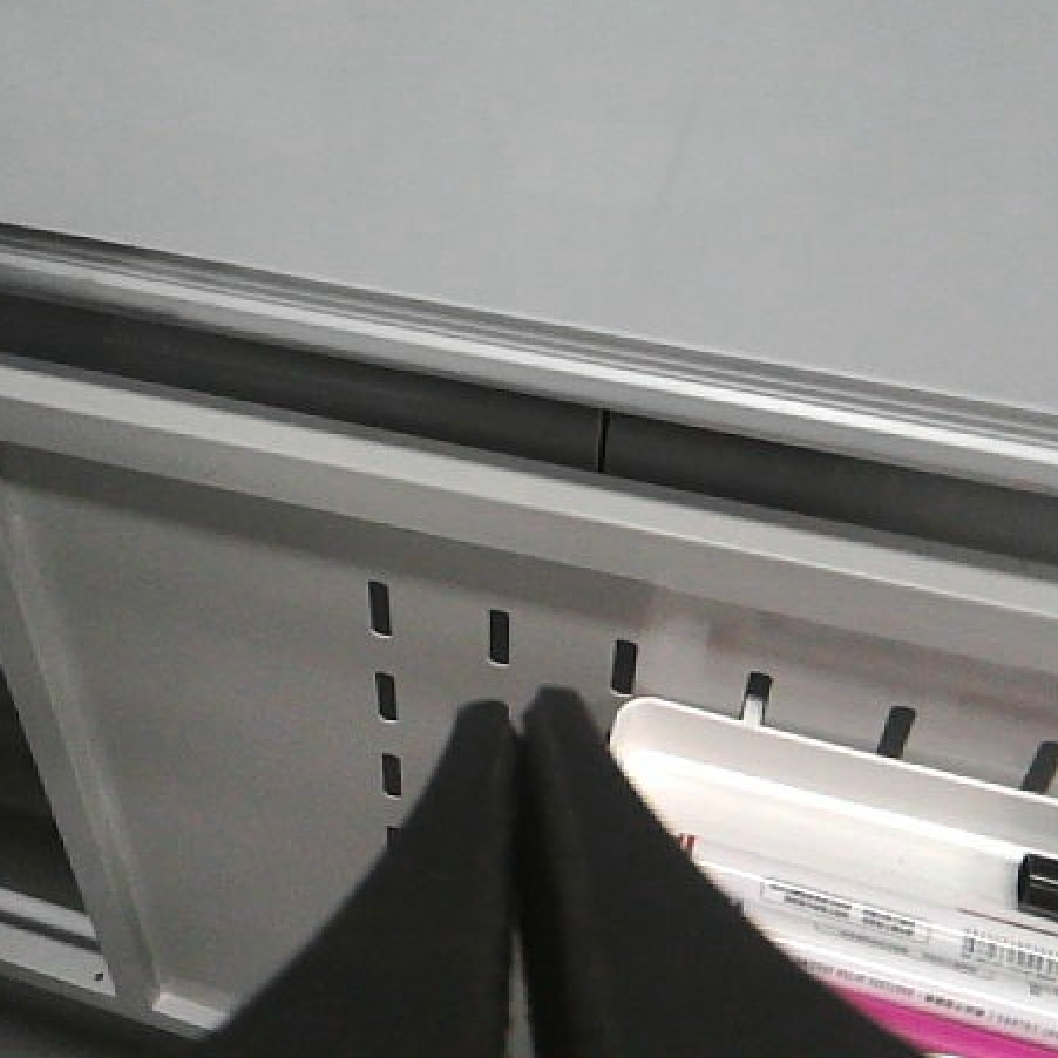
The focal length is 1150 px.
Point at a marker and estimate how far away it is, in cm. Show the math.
Pixel: (955, 939)
Endpoints: (940, 964), (954, 909)
Size in the image = √((954 - 940)² + (964 - 909)²) = 57 px
Physical size ≈ 1.5 cm
Depth = focal length · physical size / size in the image = 1150 · 1.5 / 57 = 30.3 cm
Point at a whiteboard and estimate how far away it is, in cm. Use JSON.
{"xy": [951, 165], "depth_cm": 23.2}
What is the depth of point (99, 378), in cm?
34.4
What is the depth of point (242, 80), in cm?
26.5
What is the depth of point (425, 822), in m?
0.09
